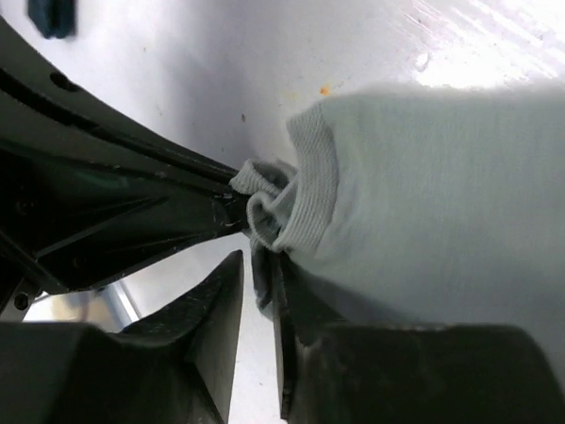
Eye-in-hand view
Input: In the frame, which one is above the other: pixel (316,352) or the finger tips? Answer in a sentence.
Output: The finger tips appear above pixel (316,352) in the frame.
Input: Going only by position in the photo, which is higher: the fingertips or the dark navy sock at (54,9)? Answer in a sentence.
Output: The dark navy sock at (54,9) is higher in the photo.
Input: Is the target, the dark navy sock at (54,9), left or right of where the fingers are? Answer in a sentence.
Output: The side of the gripper that the dark navy sock at (54,9) is on is the left.
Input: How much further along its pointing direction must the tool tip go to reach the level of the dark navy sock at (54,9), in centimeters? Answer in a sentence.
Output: Only counting the approach direction, the dark navy sock at (54,9) is forward of the fingertip plane by 19.2 centimeters.
